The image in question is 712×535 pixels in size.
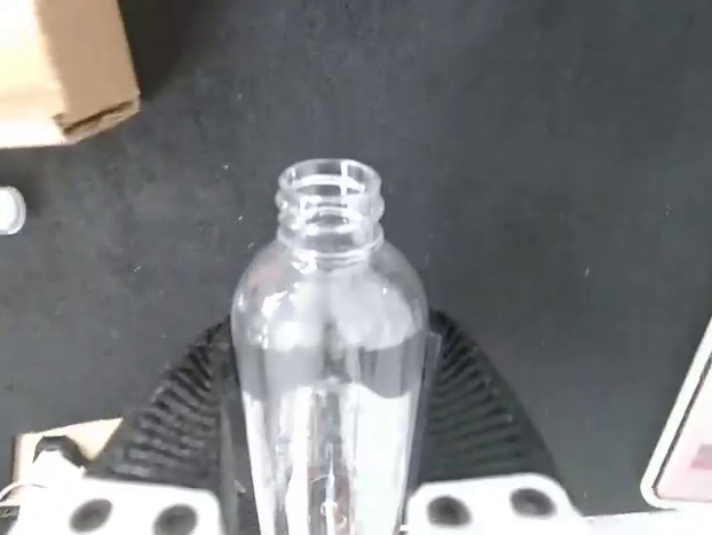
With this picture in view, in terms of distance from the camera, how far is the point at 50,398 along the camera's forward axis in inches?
9.81

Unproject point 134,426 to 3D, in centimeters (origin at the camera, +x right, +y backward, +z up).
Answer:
(-3.8, -8.9, -2.7)

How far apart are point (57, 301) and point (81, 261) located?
25mm

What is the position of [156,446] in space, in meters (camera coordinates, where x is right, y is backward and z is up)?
(-0.033, -0.087, -0.030)

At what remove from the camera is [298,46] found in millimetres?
172

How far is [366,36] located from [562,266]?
0.114 m

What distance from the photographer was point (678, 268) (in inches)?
8.00

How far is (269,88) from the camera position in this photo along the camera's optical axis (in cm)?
17.9

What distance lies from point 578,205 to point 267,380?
0.141 meters

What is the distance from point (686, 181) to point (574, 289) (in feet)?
0.179

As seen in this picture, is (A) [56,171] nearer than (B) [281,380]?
No

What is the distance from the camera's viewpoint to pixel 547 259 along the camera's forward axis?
20.5 cm

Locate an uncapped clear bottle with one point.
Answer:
(330, 301)

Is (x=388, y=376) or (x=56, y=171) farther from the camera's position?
(x=56, y=171)

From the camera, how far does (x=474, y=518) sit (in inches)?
2.98

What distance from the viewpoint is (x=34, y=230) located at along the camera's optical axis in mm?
208

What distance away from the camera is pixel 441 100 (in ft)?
0.585

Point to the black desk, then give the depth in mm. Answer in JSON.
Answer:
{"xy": [539, 164], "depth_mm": 187}
